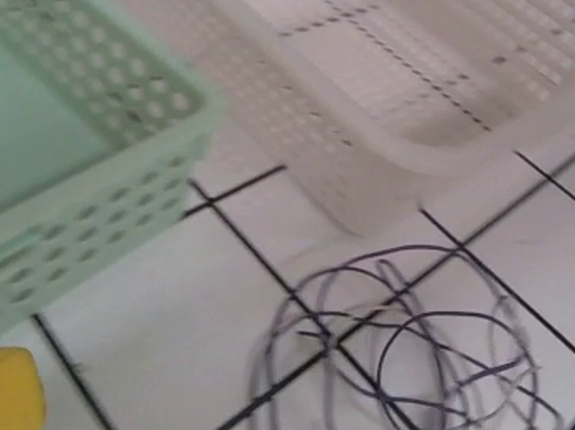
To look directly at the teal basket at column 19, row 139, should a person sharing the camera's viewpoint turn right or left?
left
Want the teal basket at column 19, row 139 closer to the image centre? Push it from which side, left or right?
left
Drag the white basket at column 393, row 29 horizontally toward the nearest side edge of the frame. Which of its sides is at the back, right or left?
left
